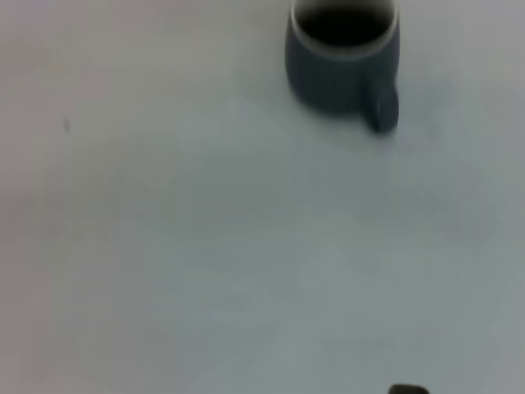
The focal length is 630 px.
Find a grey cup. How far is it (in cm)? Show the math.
Location: (342, 62)
Edges: (285, 67), (397, 67)
Size in the image = 397 - 285 = 112 px
Actual size ~ 8.9 cm
Depth = focal length * actual size / size in the image = 630 * 8.9 / 112 = 50.1 cm
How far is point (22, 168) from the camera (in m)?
0.52
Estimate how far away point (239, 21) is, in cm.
58.0
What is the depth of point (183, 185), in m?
0.52
